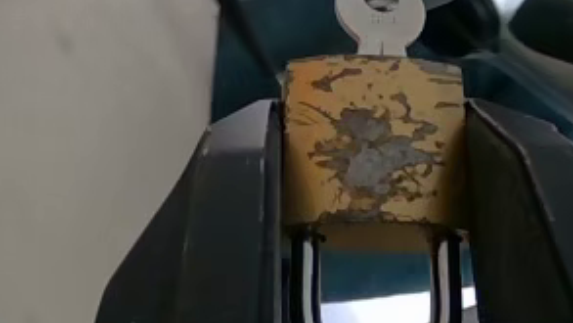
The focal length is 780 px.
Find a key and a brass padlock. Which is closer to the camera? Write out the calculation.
Key: pixel (374, 14), depth ≈ 11.5 cm
Brass padlock: pixel (368, 151), depth ≈ 9.1 cm
Comparison: 9.1 < 11.5
Closer: brass padlock
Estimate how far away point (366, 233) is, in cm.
9.2
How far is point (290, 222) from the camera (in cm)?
9.1
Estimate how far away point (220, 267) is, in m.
0.07
